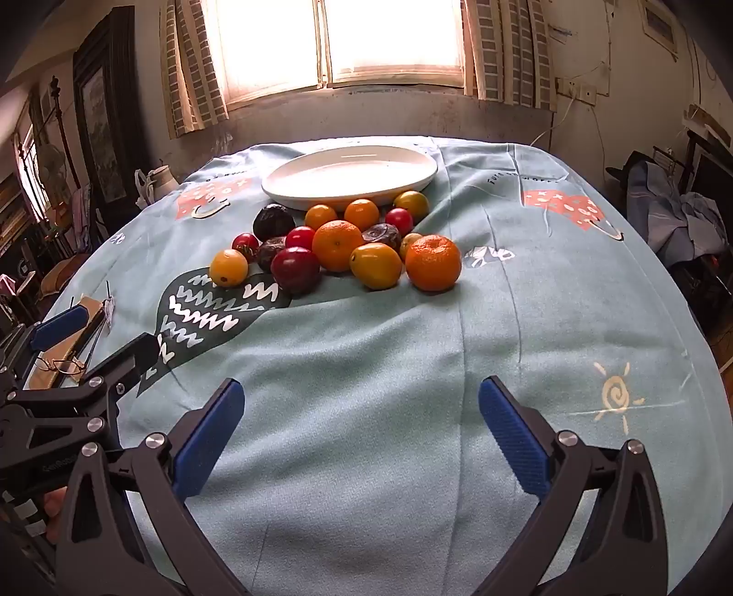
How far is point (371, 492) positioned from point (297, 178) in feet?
1.48

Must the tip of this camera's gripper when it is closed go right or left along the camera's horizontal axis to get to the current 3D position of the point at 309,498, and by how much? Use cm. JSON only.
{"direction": "left", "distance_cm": 2.8}

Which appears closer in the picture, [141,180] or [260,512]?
[260,512]

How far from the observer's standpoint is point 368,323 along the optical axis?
7.91 inches

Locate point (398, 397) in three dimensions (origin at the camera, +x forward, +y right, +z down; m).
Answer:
(0.151, 0.020, 0.055)

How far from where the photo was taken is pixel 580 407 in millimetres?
119

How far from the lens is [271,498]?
114 mm

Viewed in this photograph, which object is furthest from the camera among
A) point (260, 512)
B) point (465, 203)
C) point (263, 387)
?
point (465, 203)

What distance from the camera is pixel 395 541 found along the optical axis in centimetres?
9.6

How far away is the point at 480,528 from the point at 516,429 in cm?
7.2

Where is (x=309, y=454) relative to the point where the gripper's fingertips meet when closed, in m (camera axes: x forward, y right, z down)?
(0.004, -0.030, 0.046)

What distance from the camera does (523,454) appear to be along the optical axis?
0.07 meters

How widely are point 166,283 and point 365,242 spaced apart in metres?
0.23

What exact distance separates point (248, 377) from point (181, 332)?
0.09 m

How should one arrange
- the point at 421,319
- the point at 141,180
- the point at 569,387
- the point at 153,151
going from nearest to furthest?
the point at 569,387
the point at 421,319
the point at 141,180
the point at 153,151

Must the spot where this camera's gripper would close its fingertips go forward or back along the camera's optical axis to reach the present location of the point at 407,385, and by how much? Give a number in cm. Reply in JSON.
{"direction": "forward", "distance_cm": 2.6}

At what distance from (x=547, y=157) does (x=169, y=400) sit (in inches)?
29.65

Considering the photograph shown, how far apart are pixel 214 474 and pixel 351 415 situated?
0.09 meters

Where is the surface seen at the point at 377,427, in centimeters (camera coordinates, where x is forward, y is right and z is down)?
(14.1, 0.8, 6.9)

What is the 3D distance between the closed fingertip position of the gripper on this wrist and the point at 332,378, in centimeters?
4.5

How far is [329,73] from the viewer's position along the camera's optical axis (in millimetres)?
831

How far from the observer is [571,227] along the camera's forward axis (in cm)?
25.9

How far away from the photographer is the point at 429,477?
11.9 centimetres

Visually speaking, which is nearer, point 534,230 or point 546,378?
point 546,378

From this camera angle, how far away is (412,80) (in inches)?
32.49

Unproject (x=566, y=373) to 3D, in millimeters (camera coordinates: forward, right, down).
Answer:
(136, 125, 45)

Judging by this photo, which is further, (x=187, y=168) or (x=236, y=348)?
(x=187, y=168)
